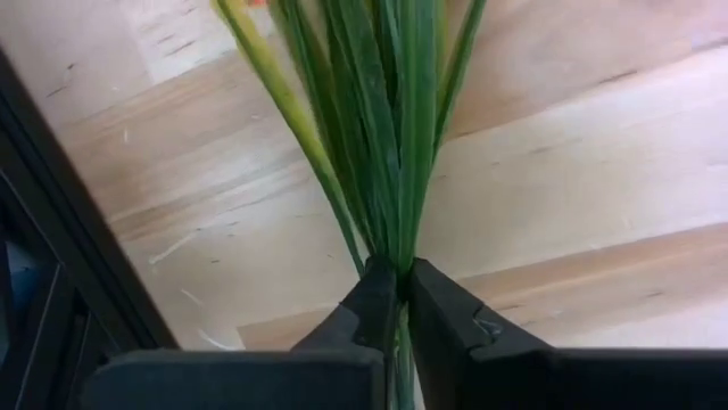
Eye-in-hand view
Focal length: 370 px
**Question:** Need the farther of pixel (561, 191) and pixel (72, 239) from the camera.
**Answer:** pixel (72, 239)

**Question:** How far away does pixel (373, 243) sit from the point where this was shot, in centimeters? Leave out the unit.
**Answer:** 10.4

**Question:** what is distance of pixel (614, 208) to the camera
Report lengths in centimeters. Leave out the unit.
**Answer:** 9.7

